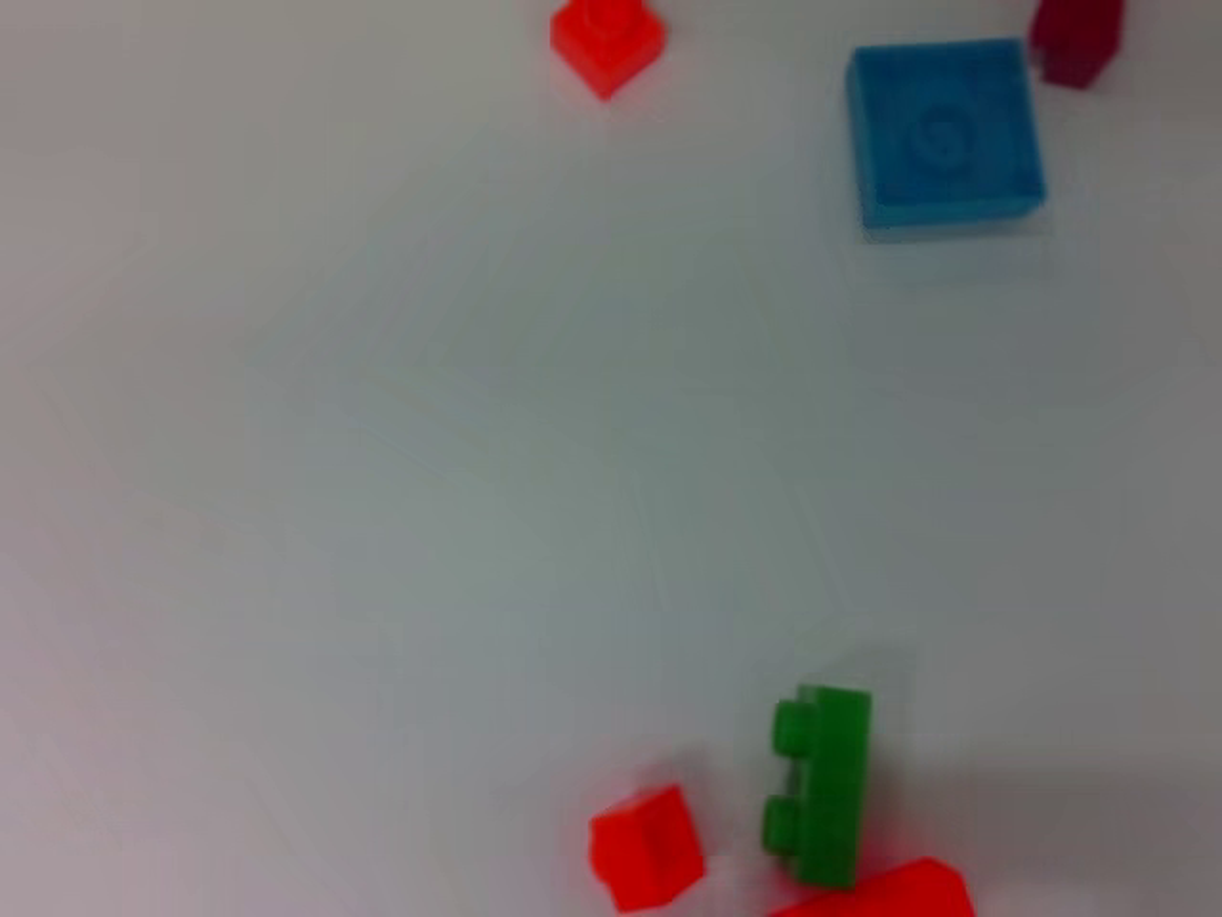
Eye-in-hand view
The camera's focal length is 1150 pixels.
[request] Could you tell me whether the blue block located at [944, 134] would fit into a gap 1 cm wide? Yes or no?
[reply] no
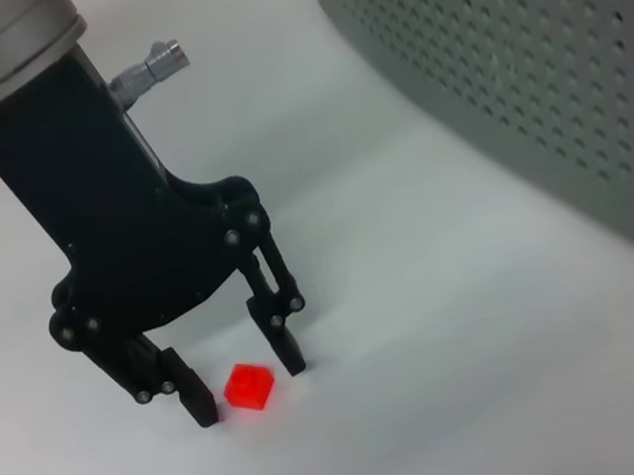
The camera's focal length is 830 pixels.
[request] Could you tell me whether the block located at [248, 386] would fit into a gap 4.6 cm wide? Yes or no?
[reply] yes
